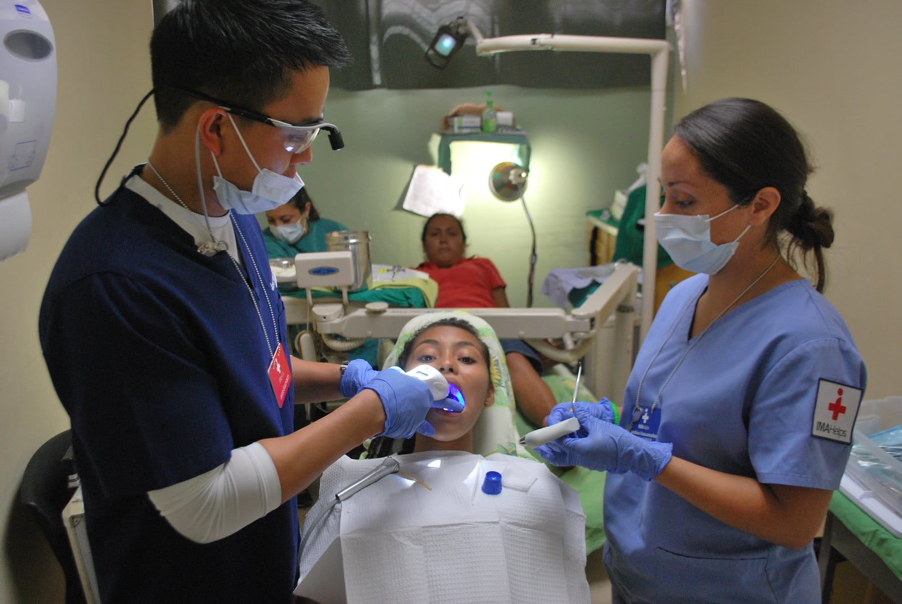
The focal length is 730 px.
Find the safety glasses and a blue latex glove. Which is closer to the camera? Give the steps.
Safety glasses: pixel (287, 129), depth ~ 80.1 cm
Blue latex glove: pixel (604, 446), depth ~ 92.7 cm
Depths: 80.1 < 92.7
Closer: safety glasses
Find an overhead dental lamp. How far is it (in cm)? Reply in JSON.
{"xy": [583, 44], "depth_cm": 184.1}
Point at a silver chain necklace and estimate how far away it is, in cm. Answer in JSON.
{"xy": [225, 247], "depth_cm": 82.9}
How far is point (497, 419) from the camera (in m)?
1.439
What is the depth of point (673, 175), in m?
0.974
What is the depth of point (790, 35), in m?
1.831
